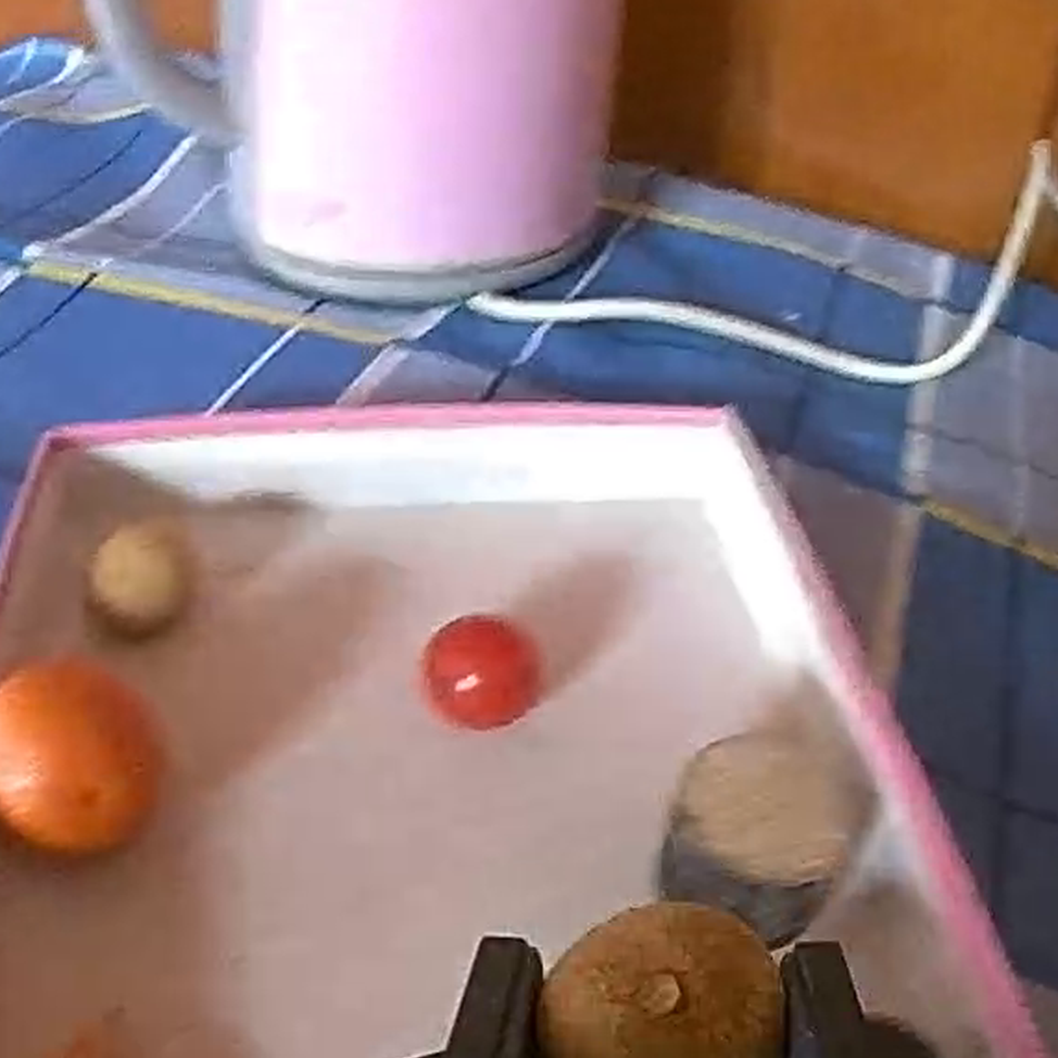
In a nearest-first ordering of the small red fruit at column 480, row 664 and the pale round fruit at column 666, row 1007 by distance from the camera, would placing the pale round fruit at column 666, row 1007 first be wrong or correct?
correct

Going left to right through the image, is the pale round fruit at column 666, row 1007 the first of the pale round fruit at column 666, row 1007 and the small red fruit at column 480, row 664 you would count?
no

If a reach ended at the pale round fruit at column 666, row 1007 instead of the small red fruit at column 480, row 664, which way must the arm go to fix it, left or right?
left

If the camera fired its flash, would the pale round fruit at column 666, row 1007 catch less of that light than the small red fruit at column 480, row 664?
no

